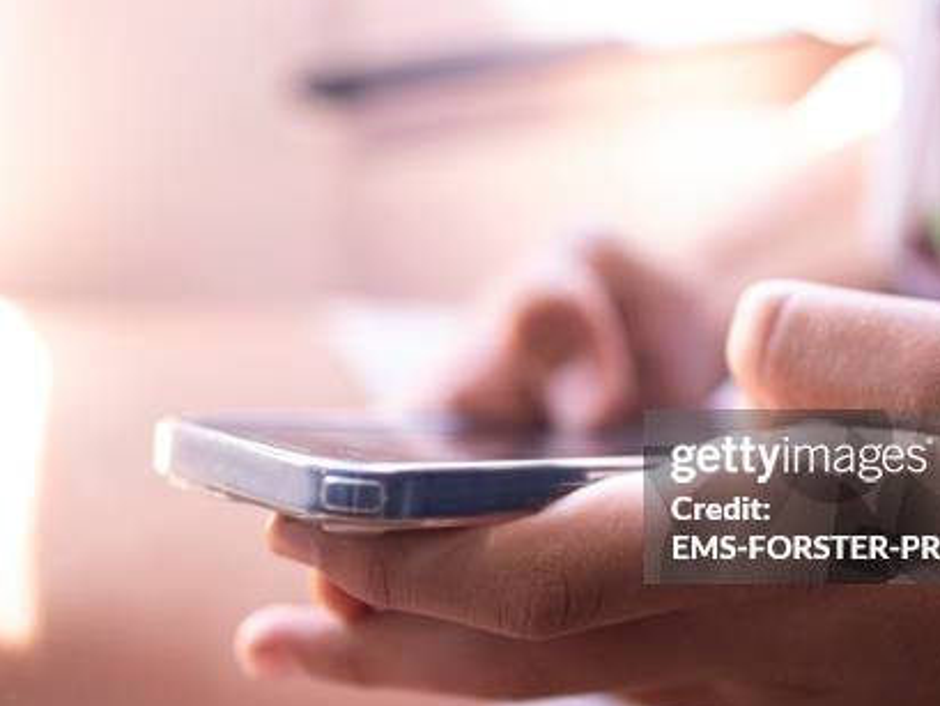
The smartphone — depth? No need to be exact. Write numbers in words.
three hundred thirty-nine millimetres
